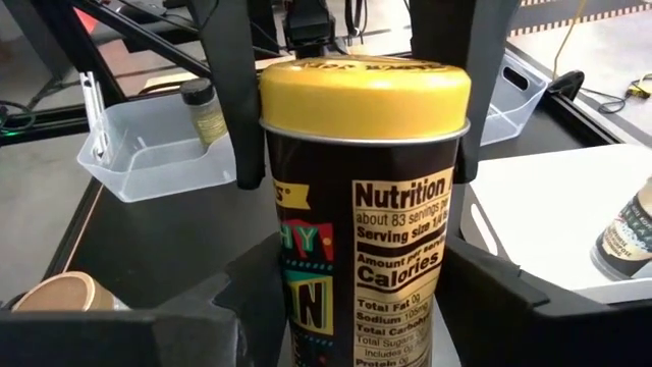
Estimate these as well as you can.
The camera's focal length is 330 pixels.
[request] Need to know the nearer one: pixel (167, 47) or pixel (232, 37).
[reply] Pixel (232, 37)
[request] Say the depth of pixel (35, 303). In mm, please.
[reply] 243 mm
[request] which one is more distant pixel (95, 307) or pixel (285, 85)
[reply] Pixel (95, 307)
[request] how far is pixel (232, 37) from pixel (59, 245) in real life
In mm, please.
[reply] 495 mm
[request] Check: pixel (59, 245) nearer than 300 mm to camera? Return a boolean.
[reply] False
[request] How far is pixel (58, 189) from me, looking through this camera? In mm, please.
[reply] 508 mm
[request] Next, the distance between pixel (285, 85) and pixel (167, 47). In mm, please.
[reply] 586 mm
